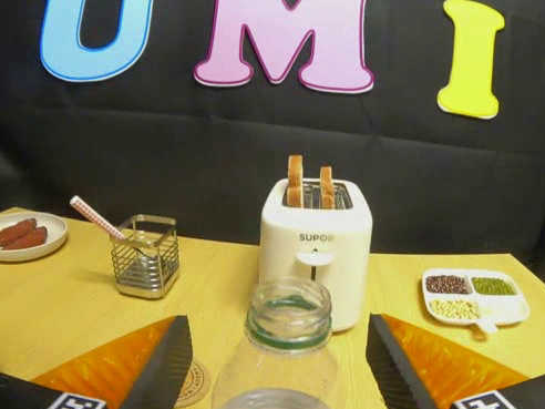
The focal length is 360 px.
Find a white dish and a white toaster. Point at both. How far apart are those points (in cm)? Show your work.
White dish: at (503, 310), depth ~ 39.0 cm
White toaster: at (316, 241), depth ~ 36.2 cm
Gap across the image ~ 29.3 cm
Depth gap = 39.0 - 36.2 = 2.8 cm
Straight-line distance = sqrt(gap across the image**2 + depth gap**2) = sqrt(29.3**2 + 2.8**2) = 29.4 cm
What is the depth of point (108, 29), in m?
0.653
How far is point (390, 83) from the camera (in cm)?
66.7
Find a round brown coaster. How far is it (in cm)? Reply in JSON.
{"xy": [198, 377], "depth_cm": 29.2}
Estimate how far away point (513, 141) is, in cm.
68.5
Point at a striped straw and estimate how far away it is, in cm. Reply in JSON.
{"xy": [80, 205], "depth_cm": 40.7}
